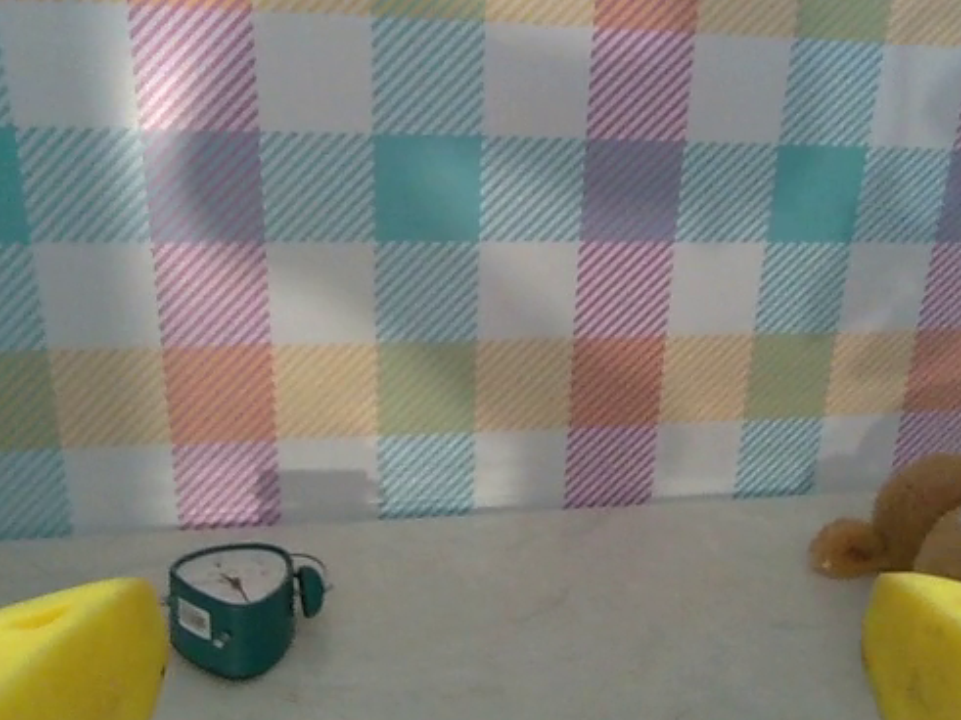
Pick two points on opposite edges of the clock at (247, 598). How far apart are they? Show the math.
Actual size ≈ 9.6 cm
Edge pixels: (247, 542), (247, 679)
Apparent size = 679 − 542 = 137 px
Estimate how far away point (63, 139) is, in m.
0.571
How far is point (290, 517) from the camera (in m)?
0.692
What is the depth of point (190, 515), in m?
0.677
